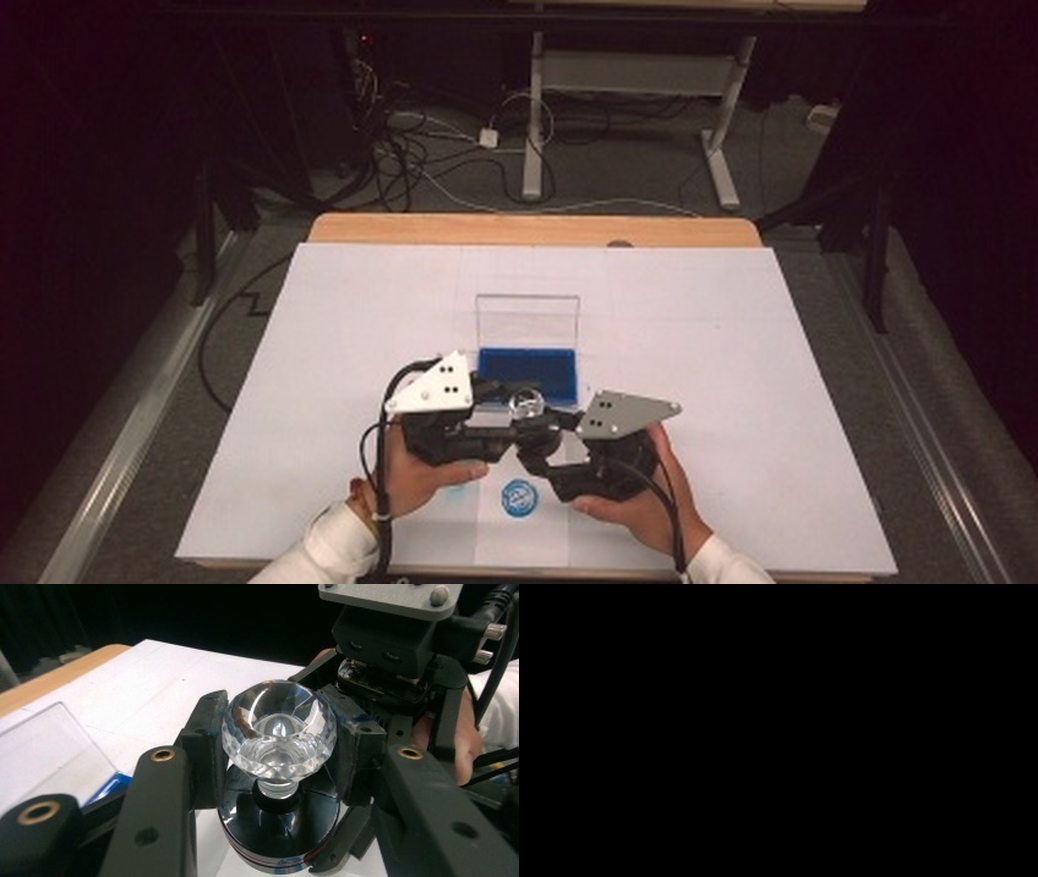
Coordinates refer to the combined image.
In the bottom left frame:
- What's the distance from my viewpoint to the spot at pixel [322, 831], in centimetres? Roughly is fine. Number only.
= 10
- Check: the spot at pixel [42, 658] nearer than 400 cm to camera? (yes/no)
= Yes
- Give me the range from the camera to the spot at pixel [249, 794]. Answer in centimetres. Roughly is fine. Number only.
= 11
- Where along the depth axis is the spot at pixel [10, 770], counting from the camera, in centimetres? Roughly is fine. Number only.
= 20
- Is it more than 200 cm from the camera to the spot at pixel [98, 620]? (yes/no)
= No
